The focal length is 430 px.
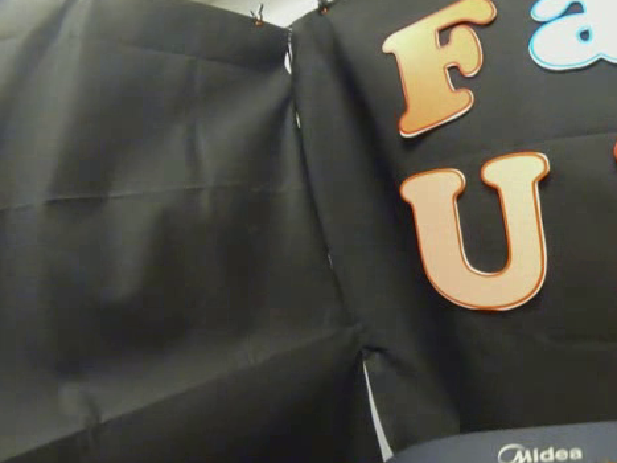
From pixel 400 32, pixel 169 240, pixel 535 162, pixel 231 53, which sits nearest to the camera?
pixel 535 162

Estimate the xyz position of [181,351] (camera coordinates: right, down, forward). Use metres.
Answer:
(-0.247, 0.227, 0.731)

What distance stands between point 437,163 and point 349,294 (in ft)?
1.384

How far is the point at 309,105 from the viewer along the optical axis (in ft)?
3.681

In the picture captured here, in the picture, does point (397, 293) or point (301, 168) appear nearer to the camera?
point (397, 293)

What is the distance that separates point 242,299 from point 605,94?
799 millimetres

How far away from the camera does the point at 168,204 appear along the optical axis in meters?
0.819

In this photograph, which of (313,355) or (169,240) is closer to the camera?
(169,240)

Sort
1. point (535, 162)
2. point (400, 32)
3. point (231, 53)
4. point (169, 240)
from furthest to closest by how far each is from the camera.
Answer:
point (231, 53)
point (400, 32)
point (169, 240)
point (535, 162)

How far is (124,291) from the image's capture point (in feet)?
2.297

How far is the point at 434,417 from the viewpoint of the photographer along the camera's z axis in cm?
93.2

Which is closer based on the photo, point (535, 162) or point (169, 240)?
point (535, 162)

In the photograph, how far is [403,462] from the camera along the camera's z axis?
18.8cm

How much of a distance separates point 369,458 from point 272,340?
1.461ft

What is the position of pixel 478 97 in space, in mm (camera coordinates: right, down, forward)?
(304, -309, 746)

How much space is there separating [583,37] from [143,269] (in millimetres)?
899

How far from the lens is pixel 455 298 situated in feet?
2.676

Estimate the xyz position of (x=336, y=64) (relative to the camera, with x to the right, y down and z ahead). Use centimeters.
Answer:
(3.5, -52.3, 110.5)

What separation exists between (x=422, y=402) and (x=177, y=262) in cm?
69.2

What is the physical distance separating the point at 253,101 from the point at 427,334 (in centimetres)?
79.7

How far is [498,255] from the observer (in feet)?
2.366

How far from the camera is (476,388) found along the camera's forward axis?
806mm

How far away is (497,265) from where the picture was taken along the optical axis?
2.380ft
